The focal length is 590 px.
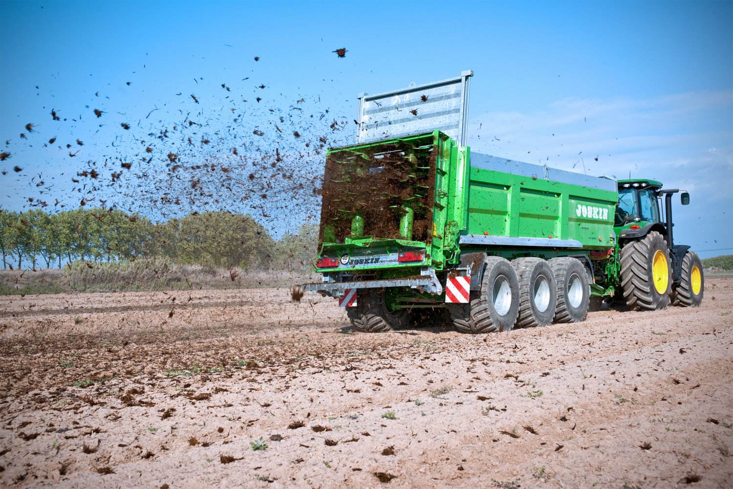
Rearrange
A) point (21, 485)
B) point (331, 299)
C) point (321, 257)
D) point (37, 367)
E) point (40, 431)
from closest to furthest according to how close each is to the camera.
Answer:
point (21, 485)
point (40, 431)
point (37, 367)
point (321, 257)
point (331, 299)

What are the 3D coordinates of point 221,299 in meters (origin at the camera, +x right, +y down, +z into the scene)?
(-4.41, 1.65, 17.88)

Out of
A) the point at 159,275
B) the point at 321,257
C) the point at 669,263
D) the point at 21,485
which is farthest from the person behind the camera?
the point at 159,275

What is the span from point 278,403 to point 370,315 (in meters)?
5.61

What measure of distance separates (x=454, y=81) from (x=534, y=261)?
11.1 ft

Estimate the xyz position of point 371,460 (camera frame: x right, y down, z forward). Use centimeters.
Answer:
(3, 130, 354)

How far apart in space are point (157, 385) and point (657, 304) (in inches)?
447

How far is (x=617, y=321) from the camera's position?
11.0 metres

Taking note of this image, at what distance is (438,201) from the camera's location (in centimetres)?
892

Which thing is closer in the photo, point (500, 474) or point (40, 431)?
point (500, 474)

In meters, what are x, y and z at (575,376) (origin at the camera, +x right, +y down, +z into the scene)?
(2.02, 1.28, 5.70)

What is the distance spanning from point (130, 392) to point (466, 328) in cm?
582

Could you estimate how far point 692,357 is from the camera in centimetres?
653

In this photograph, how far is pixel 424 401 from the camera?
4855mm

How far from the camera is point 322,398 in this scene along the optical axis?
5.02 meters

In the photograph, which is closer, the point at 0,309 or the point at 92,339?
the point at 92,339

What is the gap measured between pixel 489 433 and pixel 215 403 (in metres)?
2.23

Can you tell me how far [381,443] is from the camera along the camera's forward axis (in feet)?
12.5

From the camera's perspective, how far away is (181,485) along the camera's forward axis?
3.21m

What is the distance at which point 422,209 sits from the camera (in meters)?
9.00

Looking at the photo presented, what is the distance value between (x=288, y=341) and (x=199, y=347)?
1.31 metres

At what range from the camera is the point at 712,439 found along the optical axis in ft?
12.8

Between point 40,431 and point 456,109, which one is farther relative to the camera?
point 456,109
